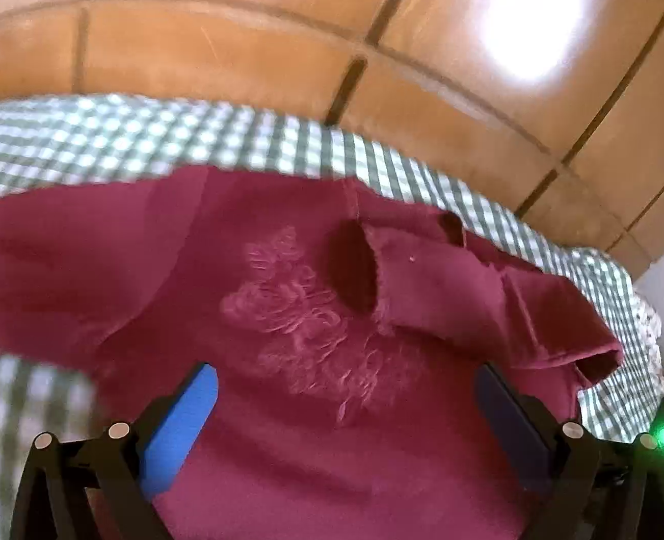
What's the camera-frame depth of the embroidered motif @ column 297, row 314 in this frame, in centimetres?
19.6 cm
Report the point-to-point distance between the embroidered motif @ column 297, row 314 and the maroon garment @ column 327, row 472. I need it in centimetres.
9.8 cm
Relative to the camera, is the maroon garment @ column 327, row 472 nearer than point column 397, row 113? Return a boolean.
true
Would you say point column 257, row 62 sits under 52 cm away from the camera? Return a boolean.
true
